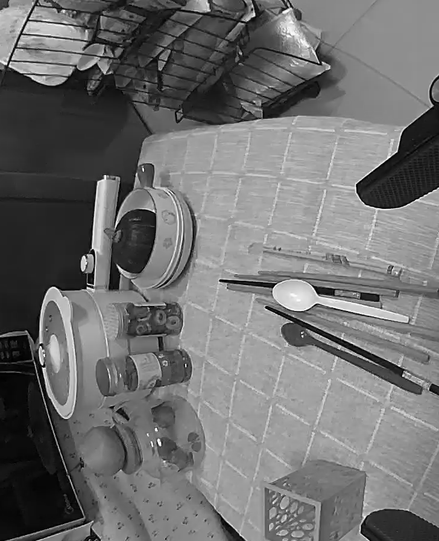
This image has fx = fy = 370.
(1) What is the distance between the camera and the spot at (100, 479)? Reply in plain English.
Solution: The distance between the lens and the spot at (100, 479) is 65.5 cm.
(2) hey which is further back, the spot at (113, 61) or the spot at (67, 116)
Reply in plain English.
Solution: In this photo, of the spot at (113, 61) and the spot at (67, 116), the more distant one is the spot at (67, 116).
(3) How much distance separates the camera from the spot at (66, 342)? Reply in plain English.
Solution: The distance between the camera and the spot at (66, 342) comes out to 56.9 cm.
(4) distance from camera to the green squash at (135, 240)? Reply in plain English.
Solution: The distance between the camera and the green squash at (135, 240) comes out to 54.8 cm.
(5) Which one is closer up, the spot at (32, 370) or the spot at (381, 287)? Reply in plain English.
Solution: In the comparison between the spot at (32, 370) and the spot at (381, 287), the closer to the camera is the spot at (381, 287).
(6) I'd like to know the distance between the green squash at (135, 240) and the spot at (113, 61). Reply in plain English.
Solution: The distance separating the green squash at (135, 240) and the spot at (113, 61) is roughly 32.6 cm.
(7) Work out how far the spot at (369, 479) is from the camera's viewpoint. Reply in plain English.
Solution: From the lens, the spot at (369, 479) is about 33.6 cm away.
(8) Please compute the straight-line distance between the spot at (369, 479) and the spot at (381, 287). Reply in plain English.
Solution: As the crow flies, the spot at (369, 479) to the spot at (381, 287) is 21.2 cm.
